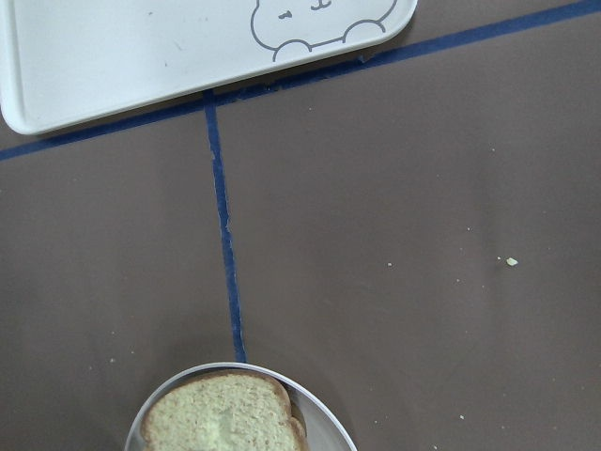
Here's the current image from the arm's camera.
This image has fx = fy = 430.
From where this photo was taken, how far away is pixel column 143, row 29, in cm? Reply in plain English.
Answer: Its depth is about 37.5 cm.
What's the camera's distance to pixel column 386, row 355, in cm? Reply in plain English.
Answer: 31.9 cm.
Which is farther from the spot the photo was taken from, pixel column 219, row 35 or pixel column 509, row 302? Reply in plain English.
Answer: I think pixel column 219, row 35.
